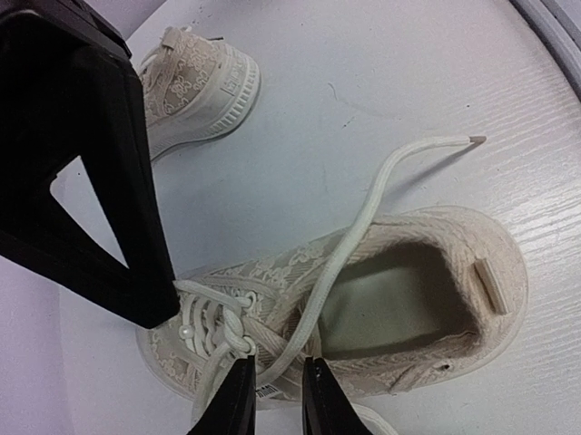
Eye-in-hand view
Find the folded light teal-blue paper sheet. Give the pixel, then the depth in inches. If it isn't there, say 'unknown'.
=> unknown
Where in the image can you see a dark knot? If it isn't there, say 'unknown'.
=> unknown
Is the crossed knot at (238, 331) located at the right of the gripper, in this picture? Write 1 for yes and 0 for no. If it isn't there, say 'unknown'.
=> 0
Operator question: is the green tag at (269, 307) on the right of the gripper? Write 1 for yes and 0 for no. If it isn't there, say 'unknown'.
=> unknown
